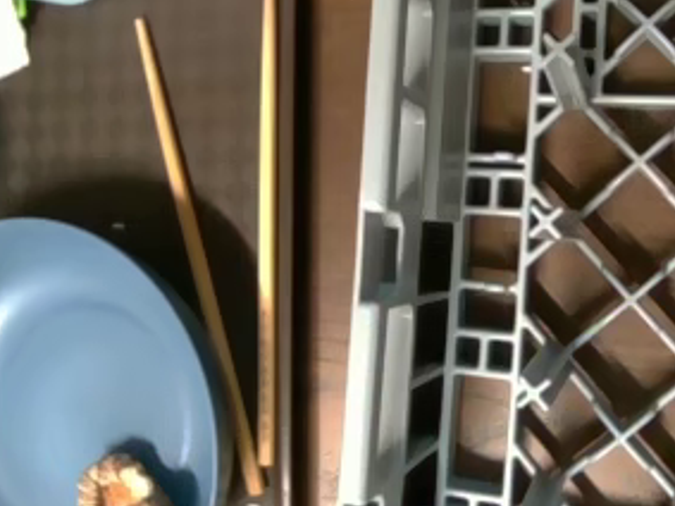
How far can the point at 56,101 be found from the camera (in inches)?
16.26

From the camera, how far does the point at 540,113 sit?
1.028 ft

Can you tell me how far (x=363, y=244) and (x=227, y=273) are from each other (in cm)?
14.1

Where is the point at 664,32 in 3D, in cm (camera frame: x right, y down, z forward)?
(13.0, -8.8, 29.8)

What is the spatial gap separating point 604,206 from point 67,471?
29.6 cm

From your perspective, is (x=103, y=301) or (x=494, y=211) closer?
(x=494, y=211)

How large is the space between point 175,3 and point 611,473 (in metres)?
0.30

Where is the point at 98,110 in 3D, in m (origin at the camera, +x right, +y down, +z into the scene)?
(-0.122, -0.073, 0.403)

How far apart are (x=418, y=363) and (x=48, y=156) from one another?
0.755ft

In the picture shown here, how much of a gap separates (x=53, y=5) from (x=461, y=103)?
0.775 feet

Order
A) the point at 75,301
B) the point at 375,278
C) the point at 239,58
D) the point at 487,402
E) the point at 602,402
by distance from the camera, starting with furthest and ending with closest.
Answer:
the point at 75,301, the point at 239,58, the point at 487,402, the point at 602,402, the point at 375,278

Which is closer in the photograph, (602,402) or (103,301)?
(602,402)

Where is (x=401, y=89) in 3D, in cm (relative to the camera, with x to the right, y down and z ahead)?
(2.1, -5.4, 25.1)

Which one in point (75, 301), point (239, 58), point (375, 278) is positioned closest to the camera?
point (375, 278)

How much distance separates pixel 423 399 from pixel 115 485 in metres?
0.16

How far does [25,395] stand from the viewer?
0.42m

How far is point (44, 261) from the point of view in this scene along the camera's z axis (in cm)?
38.7

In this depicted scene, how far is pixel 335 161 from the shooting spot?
0.36m

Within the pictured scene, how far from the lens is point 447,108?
0.983 feet

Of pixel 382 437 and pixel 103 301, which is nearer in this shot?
pixel 382 437

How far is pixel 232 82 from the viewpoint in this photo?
0.37 metres

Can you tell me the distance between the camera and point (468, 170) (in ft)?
1.05

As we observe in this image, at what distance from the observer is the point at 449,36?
297 millimetres
